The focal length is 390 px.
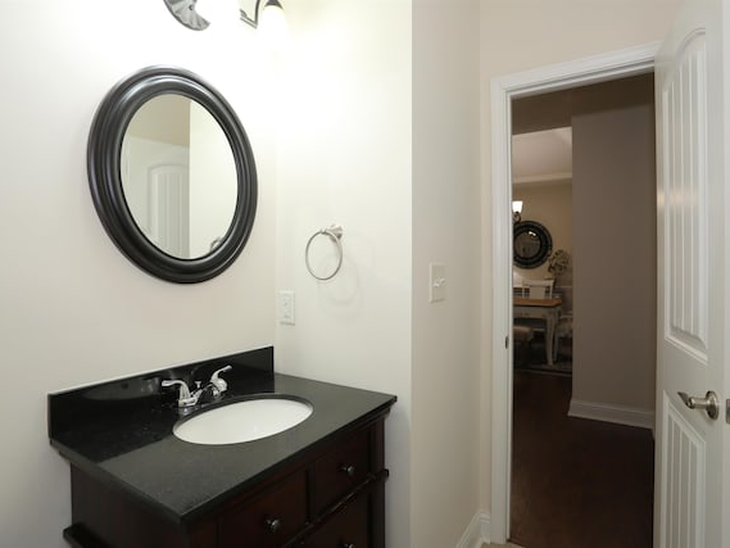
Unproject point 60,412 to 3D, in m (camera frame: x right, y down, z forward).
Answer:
(-0.79, 0.36, 1.03)

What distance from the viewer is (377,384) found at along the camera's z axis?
1.34 metres

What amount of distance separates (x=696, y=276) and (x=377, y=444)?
1067 mm

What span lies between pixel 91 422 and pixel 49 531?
0.27 meters

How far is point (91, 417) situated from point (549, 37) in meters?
2.28

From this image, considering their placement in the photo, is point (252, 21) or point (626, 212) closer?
point (252, 21)

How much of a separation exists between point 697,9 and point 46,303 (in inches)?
76.0

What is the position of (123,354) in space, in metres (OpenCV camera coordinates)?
(-0.71, 0.24, 1.16)

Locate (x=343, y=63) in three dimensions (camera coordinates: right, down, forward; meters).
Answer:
(-0.08, -0.77, 1.41)

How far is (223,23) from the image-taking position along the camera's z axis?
1.42 metres

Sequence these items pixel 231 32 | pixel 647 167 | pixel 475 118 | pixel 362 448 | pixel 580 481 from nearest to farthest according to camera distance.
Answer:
pixel 362 448
pixel 231 32
pixel 475 118
pixel 580 481
pixel 647 167

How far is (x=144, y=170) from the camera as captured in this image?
3.95 ft

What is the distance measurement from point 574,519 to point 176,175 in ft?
7.97

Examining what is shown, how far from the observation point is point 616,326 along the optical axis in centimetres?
311

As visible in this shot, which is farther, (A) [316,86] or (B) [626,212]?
(B) [626,212]

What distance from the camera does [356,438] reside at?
113cm

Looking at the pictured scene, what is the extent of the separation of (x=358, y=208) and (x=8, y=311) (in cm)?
99

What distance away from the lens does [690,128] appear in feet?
3.66

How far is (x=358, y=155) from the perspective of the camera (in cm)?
137

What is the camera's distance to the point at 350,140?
139cm

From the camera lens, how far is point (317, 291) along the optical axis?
150 centimetres

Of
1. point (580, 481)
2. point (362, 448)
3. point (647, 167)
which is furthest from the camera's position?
point (647, 167)

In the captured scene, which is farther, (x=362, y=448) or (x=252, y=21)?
(x=252, y=21)
